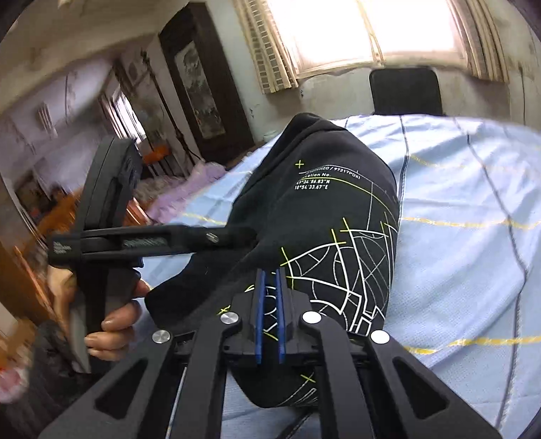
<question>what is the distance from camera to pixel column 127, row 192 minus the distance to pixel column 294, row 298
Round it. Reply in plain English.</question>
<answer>Behind pixel column 294, row 298, at a greater camera distance, sits pixel column 127, row 192, by 7cm.</answer>
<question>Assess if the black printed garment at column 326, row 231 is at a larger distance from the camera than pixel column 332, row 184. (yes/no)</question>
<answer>no</answer>
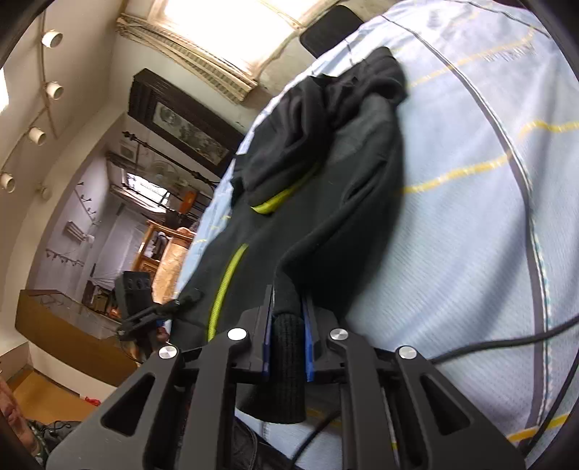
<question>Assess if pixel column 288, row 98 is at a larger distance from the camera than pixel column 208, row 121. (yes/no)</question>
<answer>no</answer>
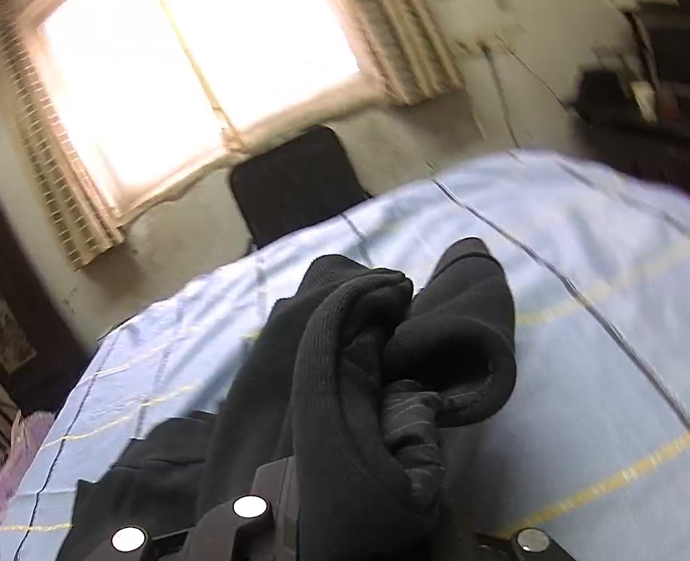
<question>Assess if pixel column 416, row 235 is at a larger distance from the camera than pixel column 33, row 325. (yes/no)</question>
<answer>no</answer>
